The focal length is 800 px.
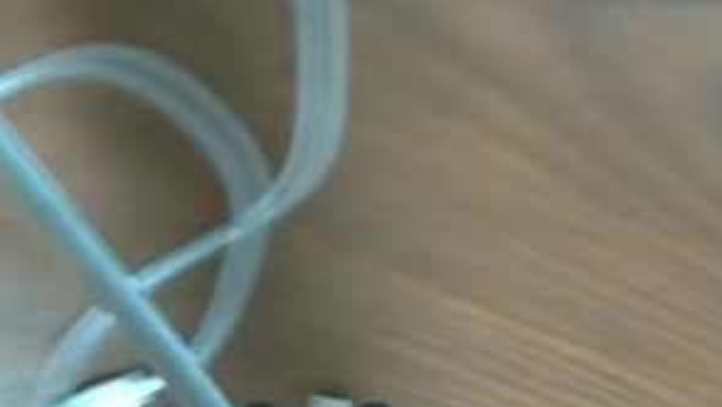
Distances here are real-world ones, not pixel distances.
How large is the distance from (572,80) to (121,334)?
0.569ft

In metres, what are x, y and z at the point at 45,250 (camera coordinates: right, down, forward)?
(-0.089, 0.013, 0.222)

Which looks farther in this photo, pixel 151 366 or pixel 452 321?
pixel 452 321

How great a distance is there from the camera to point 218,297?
240mm

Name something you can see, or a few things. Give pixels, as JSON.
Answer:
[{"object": "white cable", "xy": [45, 196]}]

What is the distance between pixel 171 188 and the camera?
0.23 meters

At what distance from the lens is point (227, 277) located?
0.790ft

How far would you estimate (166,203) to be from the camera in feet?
0.77

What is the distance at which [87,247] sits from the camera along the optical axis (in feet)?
0.74

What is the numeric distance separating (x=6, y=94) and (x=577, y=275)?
0.642 ft

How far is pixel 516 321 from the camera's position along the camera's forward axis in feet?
0.91

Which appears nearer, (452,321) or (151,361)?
(151,361)

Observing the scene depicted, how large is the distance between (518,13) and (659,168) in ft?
0.26

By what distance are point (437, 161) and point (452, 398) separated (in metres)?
0.08

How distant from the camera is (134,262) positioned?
23.1 centimetres

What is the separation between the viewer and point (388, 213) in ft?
0.85

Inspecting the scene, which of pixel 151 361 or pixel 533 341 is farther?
pixel 533 341

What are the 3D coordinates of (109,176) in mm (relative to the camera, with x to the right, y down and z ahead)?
(-73, -8, 227)
